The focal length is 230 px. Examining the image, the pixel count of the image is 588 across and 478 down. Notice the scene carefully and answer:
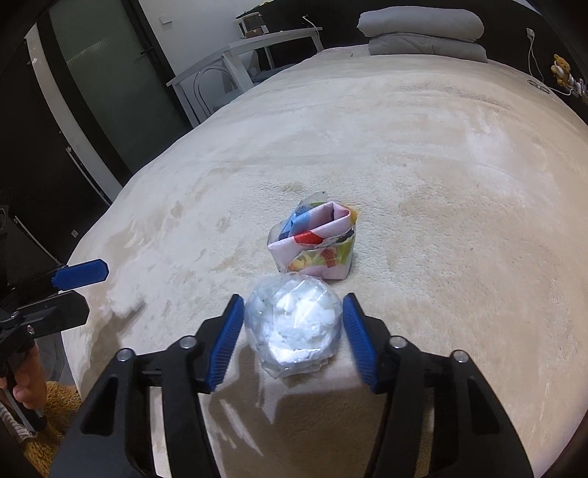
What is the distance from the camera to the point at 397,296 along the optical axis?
11.5 centimetres

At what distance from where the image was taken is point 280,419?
9.5 cm

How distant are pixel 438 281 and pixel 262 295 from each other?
98 millimetres

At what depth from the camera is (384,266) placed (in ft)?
0.429

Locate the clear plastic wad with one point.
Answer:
(294, 327)

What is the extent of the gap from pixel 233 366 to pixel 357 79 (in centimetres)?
55.7

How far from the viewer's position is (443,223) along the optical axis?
0.410 ft

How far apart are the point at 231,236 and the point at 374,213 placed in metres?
0.120

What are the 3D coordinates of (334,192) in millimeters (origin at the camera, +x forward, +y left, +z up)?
(174, -34, 41)

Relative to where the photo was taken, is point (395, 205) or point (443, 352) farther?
point (395, 205)

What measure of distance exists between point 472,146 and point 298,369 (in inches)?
9.89

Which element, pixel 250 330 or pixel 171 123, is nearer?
pixel 250 330

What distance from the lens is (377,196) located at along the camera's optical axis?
0.157m

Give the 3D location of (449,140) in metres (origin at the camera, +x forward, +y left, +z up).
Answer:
(0.176, -0.167, 0.110)

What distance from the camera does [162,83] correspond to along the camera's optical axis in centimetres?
100.2

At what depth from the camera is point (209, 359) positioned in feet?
0.230

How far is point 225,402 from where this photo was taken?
11.3cm

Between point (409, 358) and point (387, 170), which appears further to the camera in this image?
point (387, 170)
